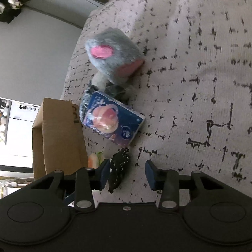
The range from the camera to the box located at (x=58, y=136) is 27.8 cm.
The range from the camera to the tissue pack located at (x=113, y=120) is 18.1 cm.
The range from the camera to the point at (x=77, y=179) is 7.8 cm.
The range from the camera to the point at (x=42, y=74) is 115.3 cm.
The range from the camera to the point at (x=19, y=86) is 102.5 cm.
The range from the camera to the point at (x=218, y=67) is 11.8 cm.
